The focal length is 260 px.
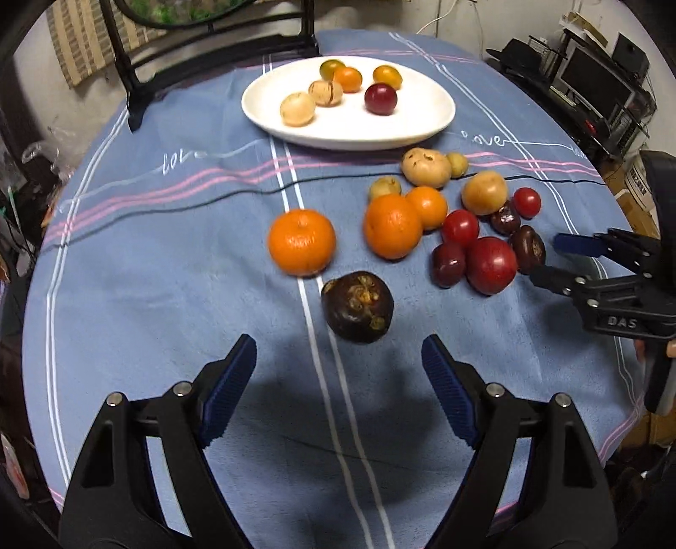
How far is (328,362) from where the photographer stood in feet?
0.512

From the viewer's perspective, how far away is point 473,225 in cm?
17.8

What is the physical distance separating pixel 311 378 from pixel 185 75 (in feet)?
1.707

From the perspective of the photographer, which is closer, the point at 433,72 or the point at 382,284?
the point at 382,284

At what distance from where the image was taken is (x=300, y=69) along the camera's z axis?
0.298 meters

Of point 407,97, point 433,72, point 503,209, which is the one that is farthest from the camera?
point 433,72

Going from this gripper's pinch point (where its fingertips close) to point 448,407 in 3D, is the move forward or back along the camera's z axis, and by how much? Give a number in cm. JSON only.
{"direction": "back", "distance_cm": 5.1}

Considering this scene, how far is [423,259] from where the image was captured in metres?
0.191

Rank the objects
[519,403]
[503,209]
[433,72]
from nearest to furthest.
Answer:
[519,403] → [503,209] → [433,72]

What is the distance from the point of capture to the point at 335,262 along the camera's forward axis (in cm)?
19.0

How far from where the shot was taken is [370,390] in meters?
0.149

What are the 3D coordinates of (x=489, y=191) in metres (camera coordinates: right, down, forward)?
(0.126, -0.063, 0.181)

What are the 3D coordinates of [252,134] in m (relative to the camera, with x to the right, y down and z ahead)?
(-0.094, -0.148, 0.250)

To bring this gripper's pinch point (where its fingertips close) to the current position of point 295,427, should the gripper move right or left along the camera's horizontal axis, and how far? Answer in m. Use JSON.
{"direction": "left", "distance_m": 0.026}

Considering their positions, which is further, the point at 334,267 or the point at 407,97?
the point at 407,97

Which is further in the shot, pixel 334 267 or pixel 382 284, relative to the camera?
pixel 334 267

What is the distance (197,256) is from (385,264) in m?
0.147

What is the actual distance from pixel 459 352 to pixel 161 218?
0.276 metres

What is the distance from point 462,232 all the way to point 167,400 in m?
0.200

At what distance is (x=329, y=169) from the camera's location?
225 millimetres

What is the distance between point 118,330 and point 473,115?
478mm

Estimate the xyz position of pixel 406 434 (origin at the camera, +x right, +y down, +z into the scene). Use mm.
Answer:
(43, 105, 135)

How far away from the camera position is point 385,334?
0.542 ft

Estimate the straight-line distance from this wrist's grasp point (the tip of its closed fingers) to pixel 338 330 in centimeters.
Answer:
2.3

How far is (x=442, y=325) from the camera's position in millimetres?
168

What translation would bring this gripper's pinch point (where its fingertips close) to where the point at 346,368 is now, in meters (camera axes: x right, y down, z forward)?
(0.006, 0.029, 0.024)

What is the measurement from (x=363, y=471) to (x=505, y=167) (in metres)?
0.321
